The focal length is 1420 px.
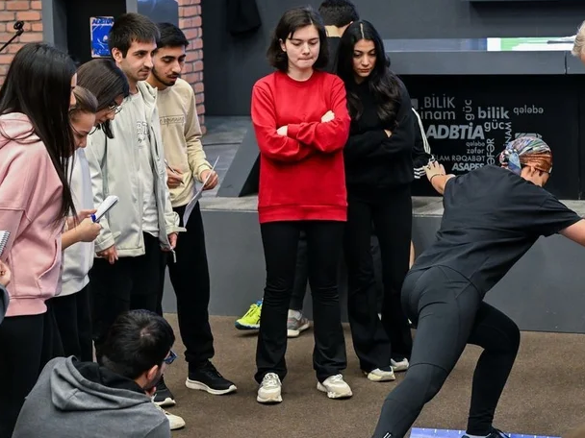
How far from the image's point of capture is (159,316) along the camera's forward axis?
380 cm

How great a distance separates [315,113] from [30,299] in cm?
185

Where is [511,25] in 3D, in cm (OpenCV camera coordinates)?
(142, -126, 918)

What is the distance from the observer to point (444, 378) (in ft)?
14.4

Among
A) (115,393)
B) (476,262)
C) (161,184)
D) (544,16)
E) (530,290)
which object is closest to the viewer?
(115,393)

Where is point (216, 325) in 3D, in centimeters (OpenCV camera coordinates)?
(-37, 52, 692)

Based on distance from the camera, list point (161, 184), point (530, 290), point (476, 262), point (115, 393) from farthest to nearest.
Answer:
1. point (530, 290)
2. point (161, 184)
3. point (476, 262)
4. point (115, 393)

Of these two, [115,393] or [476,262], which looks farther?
[476,262]

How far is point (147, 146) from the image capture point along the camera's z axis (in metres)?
5.15

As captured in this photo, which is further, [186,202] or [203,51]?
[203,51]

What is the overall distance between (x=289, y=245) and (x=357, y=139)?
1.66ft

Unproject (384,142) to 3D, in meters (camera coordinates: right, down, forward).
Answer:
(0.37, -0.30, 5.64)

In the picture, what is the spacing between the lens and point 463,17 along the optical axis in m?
9.29

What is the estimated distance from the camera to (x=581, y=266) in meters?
6.44

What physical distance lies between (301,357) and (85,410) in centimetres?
274

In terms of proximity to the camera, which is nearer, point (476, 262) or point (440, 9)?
point (476, 262)

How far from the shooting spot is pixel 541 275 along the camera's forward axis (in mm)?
6515

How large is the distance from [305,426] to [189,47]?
160 inches

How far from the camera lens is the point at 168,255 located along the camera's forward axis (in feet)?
17.9

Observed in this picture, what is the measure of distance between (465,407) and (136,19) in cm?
193

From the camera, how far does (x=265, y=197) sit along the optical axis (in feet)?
18.3

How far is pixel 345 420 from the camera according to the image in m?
5.37

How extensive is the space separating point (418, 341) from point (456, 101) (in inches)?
109
